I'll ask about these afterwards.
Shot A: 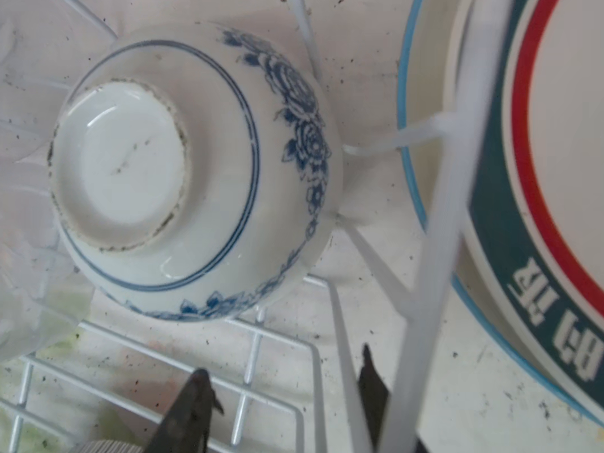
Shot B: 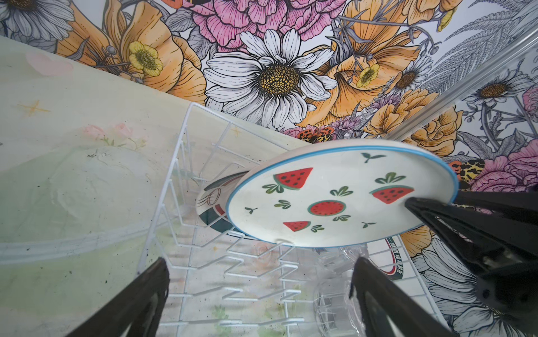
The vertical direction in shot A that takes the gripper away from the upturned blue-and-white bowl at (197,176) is down.
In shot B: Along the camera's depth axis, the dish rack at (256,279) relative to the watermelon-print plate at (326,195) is farther.
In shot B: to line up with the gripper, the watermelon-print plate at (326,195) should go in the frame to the left.
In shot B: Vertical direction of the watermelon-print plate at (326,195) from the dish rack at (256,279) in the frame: up
